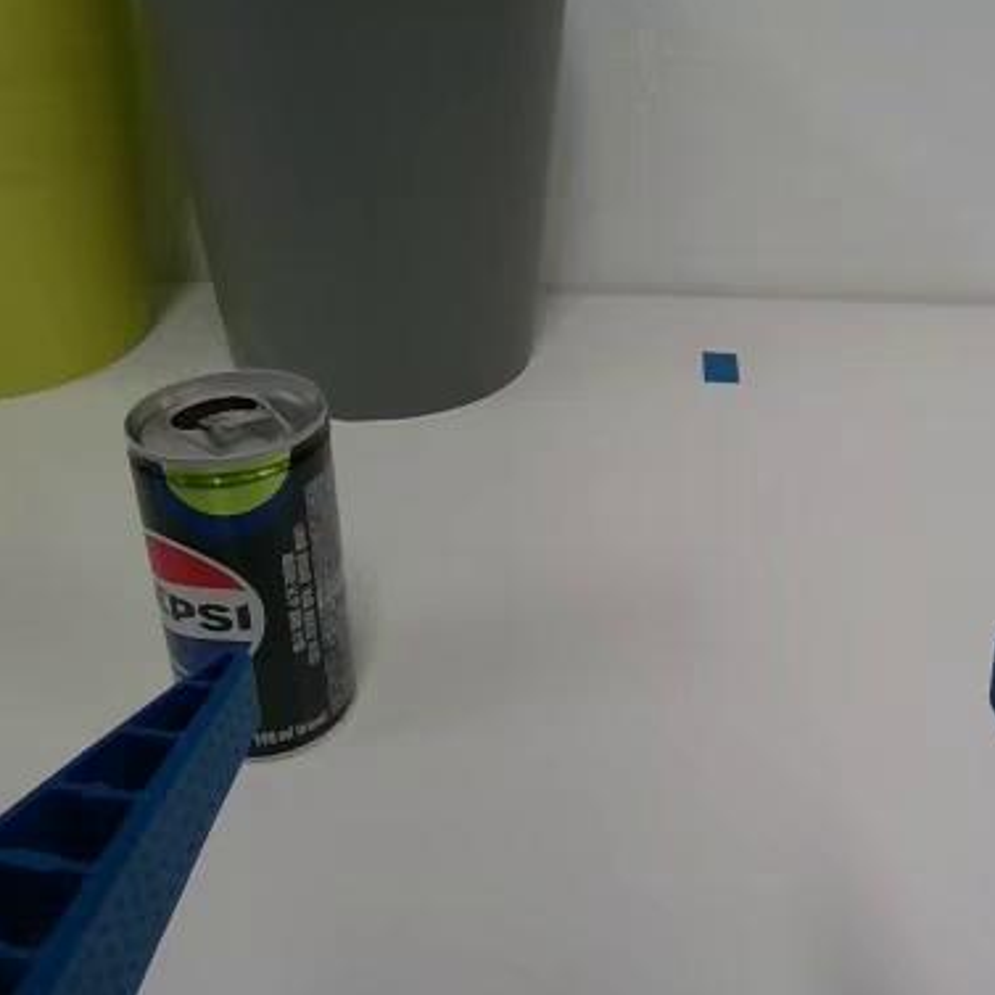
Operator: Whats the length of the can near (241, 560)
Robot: 4 inches
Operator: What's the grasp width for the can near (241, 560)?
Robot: 2 inches
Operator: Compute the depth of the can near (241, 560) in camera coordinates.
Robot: 11 inches
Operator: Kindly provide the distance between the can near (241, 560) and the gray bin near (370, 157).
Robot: 8 inches
